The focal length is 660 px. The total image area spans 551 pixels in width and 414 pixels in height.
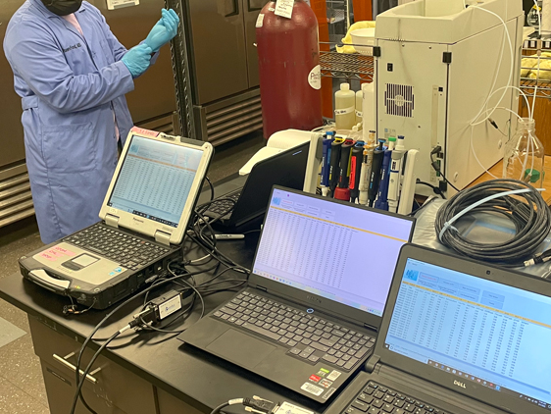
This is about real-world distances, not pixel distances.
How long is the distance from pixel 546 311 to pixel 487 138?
94 centimetres

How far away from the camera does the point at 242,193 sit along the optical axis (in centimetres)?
153

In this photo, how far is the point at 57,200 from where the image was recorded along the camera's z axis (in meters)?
2.41

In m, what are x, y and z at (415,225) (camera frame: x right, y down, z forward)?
(0.25, 0.03, 1.19)

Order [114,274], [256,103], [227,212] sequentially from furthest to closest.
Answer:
[256,103]
[227,212]
[114,274]

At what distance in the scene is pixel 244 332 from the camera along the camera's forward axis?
121 cm

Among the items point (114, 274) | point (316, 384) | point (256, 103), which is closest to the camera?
point (316, 384)

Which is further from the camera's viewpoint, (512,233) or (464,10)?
(464,10)

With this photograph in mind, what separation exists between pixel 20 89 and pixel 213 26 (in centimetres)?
187

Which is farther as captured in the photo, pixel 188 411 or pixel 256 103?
pixel 256 103

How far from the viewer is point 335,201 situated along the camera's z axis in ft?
4.01

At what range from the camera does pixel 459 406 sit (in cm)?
98

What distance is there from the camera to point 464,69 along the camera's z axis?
61.5 inches

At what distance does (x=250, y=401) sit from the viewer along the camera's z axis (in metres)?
1.03

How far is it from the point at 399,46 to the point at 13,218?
243 centimetres

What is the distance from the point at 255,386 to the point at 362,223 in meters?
0.33

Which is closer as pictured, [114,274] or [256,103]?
[114,274]

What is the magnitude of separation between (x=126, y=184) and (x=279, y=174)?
14.4 inches

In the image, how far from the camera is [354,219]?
1.19m

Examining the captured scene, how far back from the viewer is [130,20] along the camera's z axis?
3579 mm

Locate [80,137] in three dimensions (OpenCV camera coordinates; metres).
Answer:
(-0.69, -0.25, 2.34)

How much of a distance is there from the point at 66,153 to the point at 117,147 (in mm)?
221

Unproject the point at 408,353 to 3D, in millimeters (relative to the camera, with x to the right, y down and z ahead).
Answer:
(207, 227, 1046)
